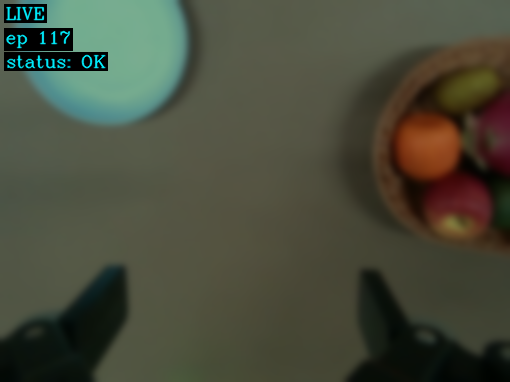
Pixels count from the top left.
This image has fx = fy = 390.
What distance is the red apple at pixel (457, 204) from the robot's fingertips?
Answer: 330 mm.
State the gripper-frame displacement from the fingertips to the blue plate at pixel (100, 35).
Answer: About 191 mm to the left, 163 mm up and 320 mm forward.
